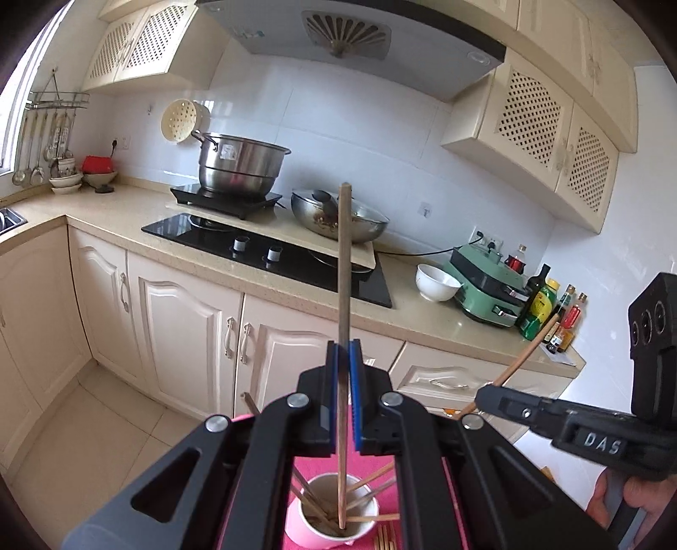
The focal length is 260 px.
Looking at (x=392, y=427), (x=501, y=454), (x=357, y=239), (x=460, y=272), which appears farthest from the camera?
(x=460, y=272)

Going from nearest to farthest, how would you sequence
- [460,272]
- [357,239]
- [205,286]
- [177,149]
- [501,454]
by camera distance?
1. [501,454]
2. [205,286]
3. [357,239]
4. [460,272]
5. [177,149]

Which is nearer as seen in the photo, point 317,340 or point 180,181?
point 317,340

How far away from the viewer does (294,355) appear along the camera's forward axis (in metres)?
0.64

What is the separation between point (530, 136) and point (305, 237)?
0.81m

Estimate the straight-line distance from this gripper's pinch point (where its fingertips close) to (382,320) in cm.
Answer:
46.4

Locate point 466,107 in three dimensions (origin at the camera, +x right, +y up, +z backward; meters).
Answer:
(0.434, 0.608, -0.668)

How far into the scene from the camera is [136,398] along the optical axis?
0.81m

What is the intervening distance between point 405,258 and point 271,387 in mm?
710

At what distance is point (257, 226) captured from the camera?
2.149 ft

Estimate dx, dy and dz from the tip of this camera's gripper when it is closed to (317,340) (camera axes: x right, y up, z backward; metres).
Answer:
(-0.055, -0.103, -0.486)

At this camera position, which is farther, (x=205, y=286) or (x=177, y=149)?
(x=177, y=149)

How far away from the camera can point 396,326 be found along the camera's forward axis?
0.58 metres

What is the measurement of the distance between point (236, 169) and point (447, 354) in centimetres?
76.4

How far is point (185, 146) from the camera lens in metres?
0.94

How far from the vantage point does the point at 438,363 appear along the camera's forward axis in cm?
62.8

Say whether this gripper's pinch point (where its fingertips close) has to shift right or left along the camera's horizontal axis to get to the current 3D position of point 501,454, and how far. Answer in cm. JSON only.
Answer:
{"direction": "right", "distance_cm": 4.5}

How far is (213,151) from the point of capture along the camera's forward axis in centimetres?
60.5

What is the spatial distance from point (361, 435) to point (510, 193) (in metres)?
1.25

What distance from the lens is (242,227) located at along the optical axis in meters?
0.64

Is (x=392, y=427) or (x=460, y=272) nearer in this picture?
(x=392, y=427)

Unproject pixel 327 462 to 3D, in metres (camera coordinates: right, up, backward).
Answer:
(-0.020, -0.260, -0.314)

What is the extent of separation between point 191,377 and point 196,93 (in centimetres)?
121.6

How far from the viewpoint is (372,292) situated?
2.266 ft

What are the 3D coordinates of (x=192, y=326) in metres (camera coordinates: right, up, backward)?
(-0.409, -0.118, -0.629)

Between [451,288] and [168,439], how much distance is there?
118.6cm

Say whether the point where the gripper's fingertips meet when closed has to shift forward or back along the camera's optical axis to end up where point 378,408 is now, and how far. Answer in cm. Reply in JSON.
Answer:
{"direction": "back", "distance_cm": 5.0}
